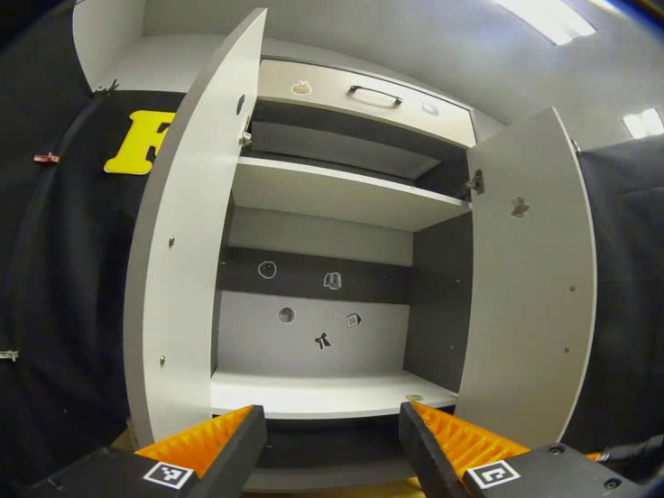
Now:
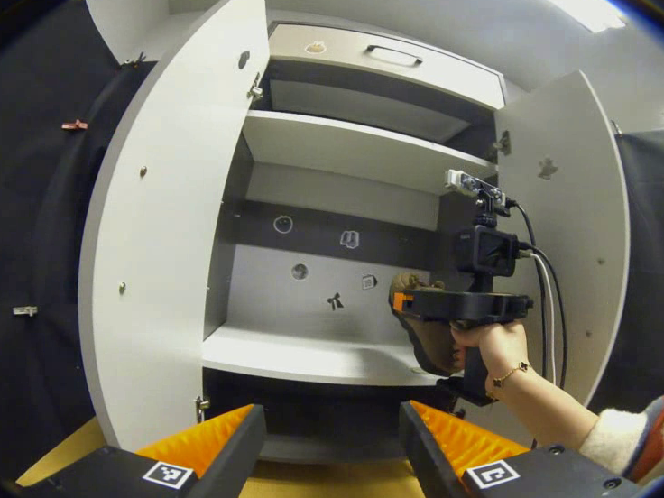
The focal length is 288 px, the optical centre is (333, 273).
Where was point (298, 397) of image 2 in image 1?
[296, 435]
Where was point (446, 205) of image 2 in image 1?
[420, 241]
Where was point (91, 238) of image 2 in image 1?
[130, 318]
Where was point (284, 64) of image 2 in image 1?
[269, 105]
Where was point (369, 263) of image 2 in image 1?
[352, 302]
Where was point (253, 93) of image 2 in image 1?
[244, 139]
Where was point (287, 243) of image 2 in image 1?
[272, 287]
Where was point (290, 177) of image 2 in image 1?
[271, 220]
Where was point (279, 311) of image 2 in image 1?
[268, 354]
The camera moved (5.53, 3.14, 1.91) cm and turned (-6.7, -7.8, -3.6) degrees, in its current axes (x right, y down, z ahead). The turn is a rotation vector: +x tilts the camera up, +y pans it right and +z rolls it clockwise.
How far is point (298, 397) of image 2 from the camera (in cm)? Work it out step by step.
Same point in image 1: (296, 435)
Lens distortion: too large to triangulate
Depth: about 64.1 cm
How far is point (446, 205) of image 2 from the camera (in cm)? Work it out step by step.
Same point in image 1: (420, 241)
Lens distortion: too large to triangulate
Depth: about 66.9 cm
